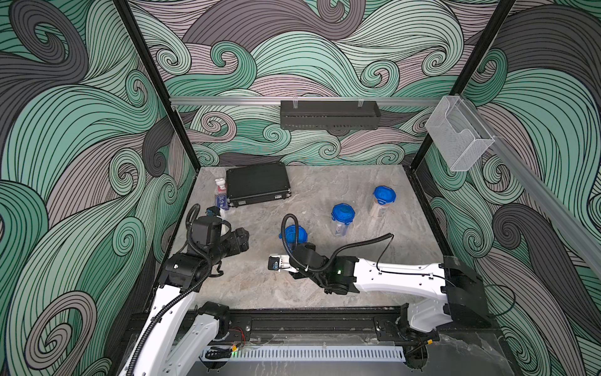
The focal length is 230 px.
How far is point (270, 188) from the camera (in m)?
1.057
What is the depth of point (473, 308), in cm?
40.2
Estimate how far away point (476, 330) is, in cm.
75.2
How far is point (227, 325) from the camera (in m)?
0.674
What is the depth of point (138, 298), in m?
0.812
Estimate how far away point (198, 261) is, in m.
0.480
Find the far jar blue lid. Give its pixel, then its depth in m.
(384, 195), 0.936 m
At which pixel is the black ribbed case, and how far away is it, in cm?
(270, 182), 106.6 cm
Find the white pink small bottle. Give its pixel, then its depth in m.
(220, 191), 1.124 m
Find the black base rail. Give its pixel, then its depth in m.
(362, 324), 0.775 m
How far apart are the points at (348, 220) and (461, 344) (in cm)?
51.1
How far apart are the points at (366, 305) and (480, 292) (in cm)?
43.6
